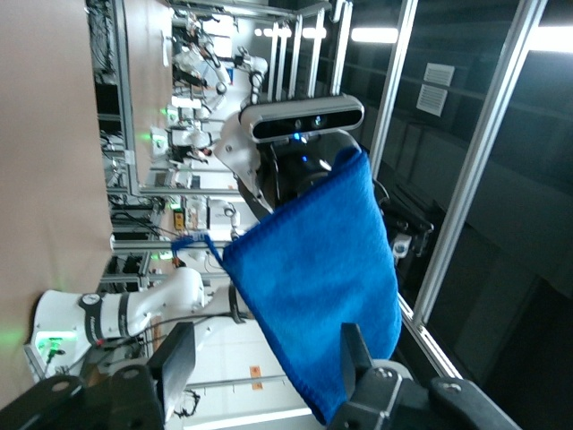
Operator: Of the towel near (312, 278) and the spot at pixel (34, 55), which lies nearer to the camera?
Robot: the towel near (312, 278)
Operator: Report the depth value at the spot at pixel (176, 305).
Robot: 933 millimeters
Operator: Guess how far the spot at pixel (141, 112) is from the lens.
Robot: 2288 millimeters
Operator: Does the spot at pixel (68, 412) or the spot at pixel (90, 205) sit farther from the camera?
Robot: the spot at pixel (90, 205)
